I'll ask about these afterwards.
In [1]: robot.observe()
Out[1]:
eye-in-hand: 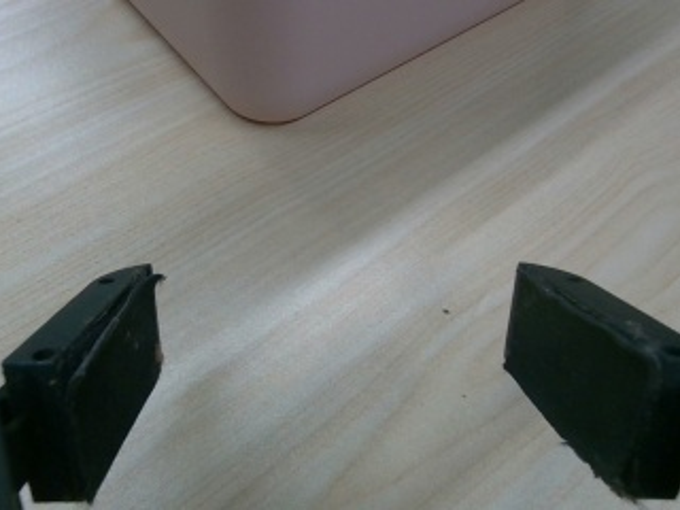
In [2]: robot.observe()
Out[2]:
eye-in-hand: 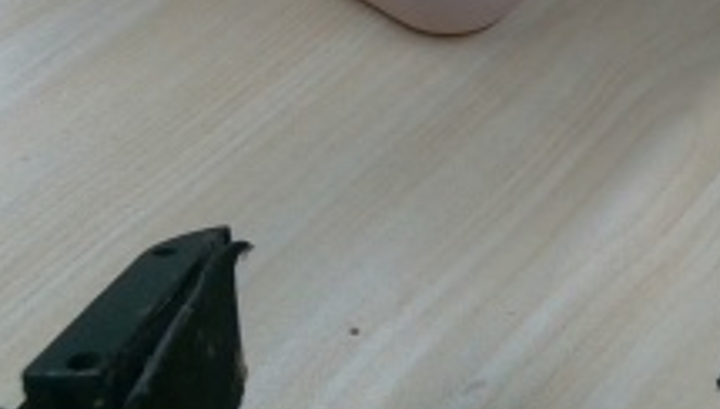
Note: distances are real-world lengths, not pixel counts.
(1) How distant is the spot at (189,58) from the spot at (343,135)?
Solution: 4.8 cm
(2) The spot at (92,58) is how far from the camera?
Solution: 19.6 cm
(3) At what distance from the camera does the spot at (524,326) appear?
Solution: 14.6 cm
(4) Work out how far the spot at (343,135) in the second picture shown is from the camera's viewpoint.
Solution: 17.6 cm
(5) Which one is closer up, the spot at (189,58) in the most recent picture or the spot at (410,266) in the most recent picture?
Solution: The spot at (410,266) in the most recent picture
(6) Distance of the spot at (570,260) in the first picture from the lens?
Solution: 15.0 cm
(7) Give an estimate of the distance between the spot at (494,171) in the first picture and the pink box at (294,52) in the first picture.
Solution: 7.9 cm
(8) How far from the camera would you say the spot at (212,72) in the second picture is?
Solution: 19.0 cm
